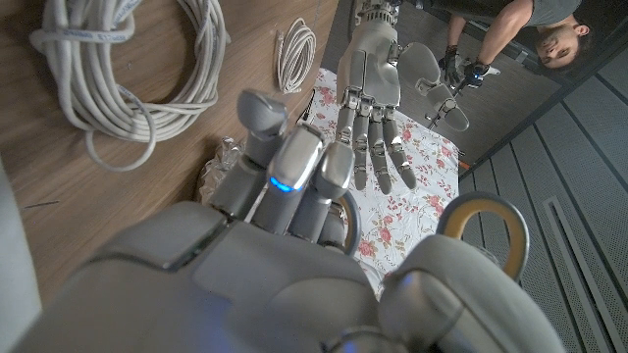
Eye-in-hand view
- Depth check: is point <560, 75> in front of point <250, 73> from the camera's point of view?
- Nope
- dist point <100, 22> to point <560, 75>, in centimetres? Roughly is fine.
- 240 cm
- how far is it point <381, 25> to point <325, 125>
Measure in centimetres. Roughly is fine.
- 77 cm
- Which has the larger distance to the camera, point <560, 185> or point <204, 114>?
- Point <560, 185>
